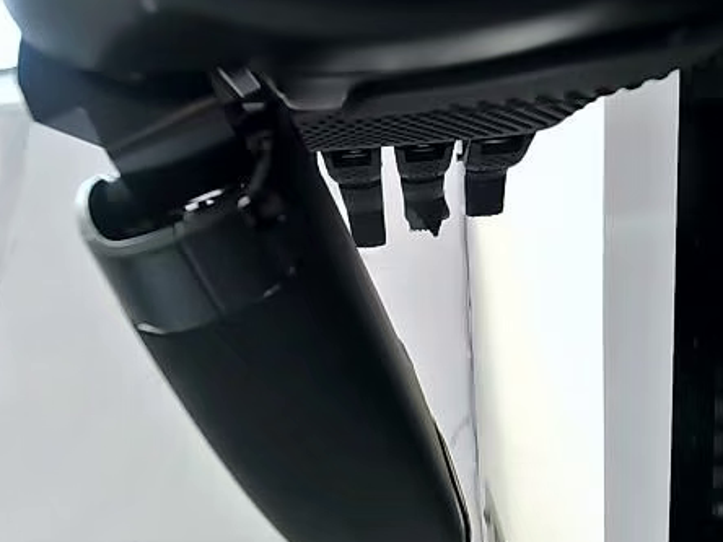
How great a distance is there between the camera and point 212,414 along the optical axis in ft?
0.252

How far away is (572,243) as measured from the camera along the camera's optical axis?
33.2 centimetres

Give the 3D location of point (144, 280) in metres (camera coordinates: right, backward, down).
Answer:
(-0.029, -0.066, 0.001)

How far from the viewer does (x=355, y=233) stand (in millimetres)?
171

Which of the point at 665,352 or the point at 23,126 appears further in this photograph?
the point at 23,126

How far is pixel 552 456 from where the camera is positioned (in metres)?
0.417

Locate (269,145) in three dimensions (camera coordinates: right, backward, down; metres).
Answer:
(-0.013, -0.067, -0.017)

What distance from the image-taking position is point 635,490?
321 mm

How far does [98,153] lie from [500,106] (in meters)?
0.802

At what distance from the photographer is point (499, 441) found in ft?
1.942

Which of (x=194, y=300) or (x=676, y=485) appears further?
(x=676, y=485)

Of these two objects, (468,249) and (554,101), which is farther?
(468,249)

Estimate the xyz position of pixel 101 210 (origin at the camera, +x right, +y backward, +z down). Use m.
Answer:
(-0.036, -0.067, -0.008)

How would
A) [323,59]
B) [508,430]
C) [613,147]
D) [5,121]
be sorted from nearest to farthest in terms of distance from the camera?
[323,59] < [613,147] < [508,430] < [5,121]

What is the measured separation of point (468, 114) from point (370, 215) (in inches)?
3.71

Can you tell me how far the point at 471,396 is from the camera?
796 millimetres

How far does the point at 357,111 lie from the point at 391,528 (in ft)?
0.252

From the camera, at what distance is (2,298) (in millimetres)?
766

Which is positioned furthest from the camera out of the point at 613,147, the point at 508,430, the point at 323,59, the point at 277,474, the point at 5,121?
the point at 5,121

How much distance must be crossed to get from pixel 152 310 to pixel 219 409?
0.76 inches

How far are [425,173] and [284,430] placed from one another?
0.314ft

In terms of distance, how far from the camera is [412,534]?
9.7 centimetres
